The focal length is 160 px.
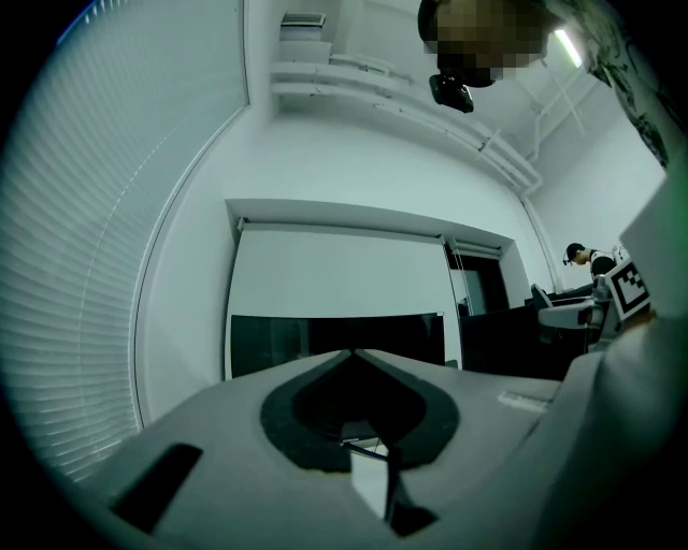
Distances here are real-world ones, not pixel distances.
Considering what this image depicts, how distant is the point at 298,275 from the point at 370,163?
844mm

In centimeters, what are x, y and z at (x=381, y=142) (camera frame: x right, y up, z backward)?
(28.3, 106.9, -109.1)

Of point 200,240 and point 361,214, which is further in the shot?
point 361,214

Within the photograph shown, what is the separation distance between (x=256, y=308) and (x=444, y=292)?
102.7 cm

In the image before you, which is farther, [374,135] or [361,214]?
[374,135]

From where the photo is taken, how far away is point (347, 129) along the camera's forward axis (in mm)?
1084

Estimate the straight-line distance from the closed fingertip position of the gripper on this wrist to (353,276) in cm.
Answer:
70.4

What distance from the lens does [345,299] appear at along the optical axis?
2.518 ft

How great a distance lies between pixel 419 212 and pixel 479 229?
0.55 meters

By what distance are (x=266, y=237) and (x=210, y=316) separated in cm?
47.0

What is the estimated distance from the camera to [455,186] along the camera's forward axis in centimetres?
107.6

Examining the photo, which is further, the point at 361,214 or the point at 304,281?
the point at 361,214

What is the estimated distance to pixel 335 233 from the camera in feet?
2.88

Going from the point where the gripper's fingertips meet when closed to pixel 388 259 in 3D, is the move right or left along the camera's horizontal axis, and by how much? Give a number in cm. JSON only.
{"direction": "right", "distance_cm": 22.9}

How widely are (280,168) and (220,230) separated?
0.47 meters

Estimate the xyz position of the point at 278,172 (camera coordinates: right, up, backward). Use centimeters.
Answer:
(-36.9, 55.8, -77.1)

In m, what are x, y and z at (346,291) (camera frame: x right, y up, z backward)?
(0.002, -0.087, -0.780)

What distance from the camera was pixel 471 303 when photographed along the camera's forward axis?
1211mm

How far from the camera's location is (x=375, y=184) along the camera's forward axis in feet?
2.84

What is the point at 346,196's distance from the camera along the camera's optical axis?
0.79 m

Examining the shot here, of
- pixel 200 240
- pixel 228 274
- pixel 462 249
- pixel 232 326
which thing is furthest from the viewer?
pixel 462 249

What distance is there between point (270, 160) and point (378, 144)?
833mm

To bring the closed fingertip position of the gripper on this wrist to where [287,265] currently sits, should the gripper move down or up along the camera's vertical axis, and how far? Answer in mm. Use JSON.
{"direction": "up", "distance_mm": 92}

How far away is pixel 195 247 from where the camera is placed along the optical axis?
0.49m

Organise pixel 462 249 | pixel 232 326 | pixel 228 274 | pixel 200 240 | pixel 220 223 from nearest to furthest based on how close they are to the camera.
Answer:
pixel 232 326
pixel 200 240
pixel 220 223
pixel 228 274
pixel 462 249

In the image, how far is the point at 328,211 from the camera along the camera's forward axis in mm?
808

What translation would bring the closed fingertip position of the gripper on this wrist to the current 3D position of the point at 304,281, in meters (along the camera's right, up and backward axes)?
(-0.205, 0.014, -0.646)
